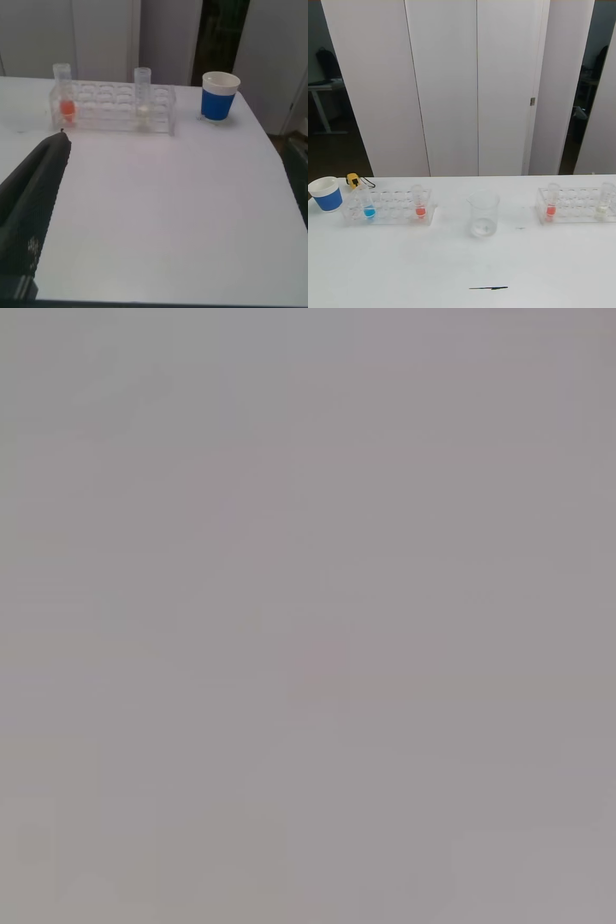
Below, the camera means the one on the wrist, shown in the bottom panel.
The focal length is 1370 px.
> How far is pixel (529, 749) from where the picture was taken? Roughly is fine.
31 cm.
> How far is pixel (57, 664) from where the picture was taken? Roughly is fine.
33 cm.
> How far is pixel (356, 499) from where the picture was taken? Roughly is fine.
37 cm.
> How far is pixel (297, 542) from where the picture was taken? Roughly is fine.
36 cm.
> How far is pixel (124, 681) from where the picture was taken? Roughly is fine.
32 cm.
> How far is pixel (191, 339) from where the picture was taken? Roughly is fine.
44 cm.
